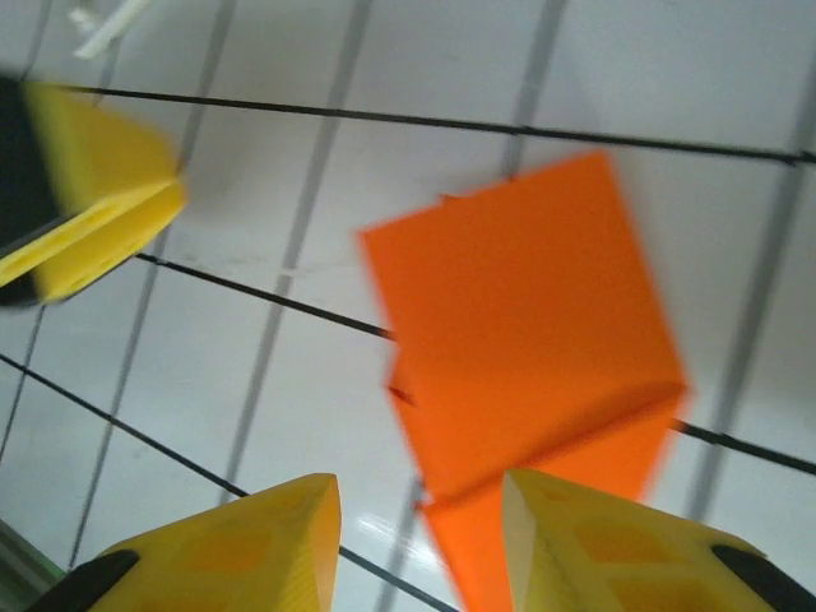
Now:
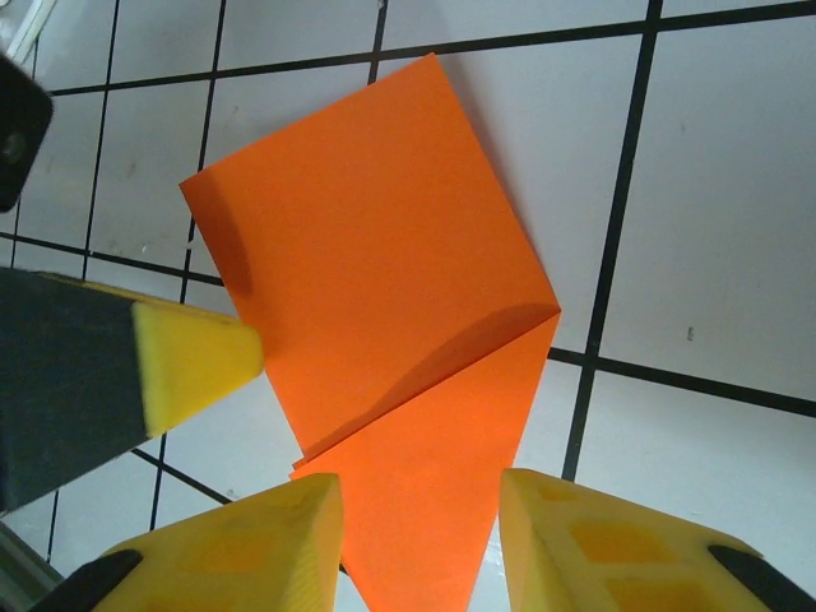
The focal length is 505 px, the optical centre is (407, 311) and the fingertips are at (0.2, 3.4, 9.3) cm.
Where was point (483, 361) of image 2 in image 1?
[611, 428]
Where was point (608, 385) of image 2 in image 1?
[740, 464]
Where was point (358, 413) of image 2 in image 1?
[489, 465]
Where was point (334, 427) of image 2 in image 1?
[465, 476]
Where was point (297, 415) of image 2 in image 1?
[432, 461]
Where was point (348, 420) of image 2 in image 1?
[479, 470]
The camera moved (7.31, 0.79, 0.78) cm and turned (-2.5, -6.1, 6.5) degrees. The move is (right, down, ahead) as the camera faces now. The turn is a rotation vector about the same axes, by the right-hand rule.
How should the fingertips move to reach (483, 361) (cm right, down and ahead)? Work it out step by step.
In image 1: (611, 428)
Lens distortion: small
With the camera's turn undone = (611, 428) rotated by (2.5, 6.1, -6.5) degrees = (686, 383)
Parallax in x = 686 - 483 = 203 px
Pixels from centre = 686 - 407 = 279 px
Depth = (focal length * move right - pixels from centre * move ahead) / parallax = (505 * 7.31 - 279 * 0.78) / 203 = (3691.55 - 217.62) / 203 = 3473.93 / 203 = 17.1 cm
Right of the camera = (x - centre x) * depth / focal length = (483 - 407) * 17.1 / 505 = 2.6 cm
Down from the camera = (y - centre y) * depth / focal length = (361 - 311) * 17.1 / 505 = 1.7 cm
From the fingertips = (right, down, depth) - fingertips = (2.6, 1.7, 17.1) - (0.2, 3.4, 9.3) = (2.4, -1.7, 7.8) cm
Is that point where the fingertips would close? no
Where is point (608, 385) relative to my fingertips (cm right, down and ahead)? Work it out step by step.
In image 1: (740, 464)
Lens distortion: small
With the camera's turn undone = (740, 464) rotated by (2.5, 6.1, -6.5) degrees = (834, 407)
Parallax in x = 834 - 608 = 226 px
Pixels from centre = 834 - 407 = 427 px
Depth = (focal length * move right - pixels from centre * move ahead) / parallax = (505 * 7.31 - 427 * 0.78) / 226 = (3691.55 - 333.06) / 226 = 3358.49 / 226 = 14.9 cm
Right of the camera = (x - centre x) * depth / focal length = (608 - 407) * 14.9 / 505 = 5.9 cm
Down from the camera = (y - centre y) * depth / focal length = (385 - 311) * 14.9 / 505 = 2.2 cm
From the fingertips = (right, down, depth) - fingertips = (5.9, 2.2, 14.9) - (0.2, 3.4, 9.3) = (5.7, -1.2, 5.6) cm
Is that point where the fingertips would close? no
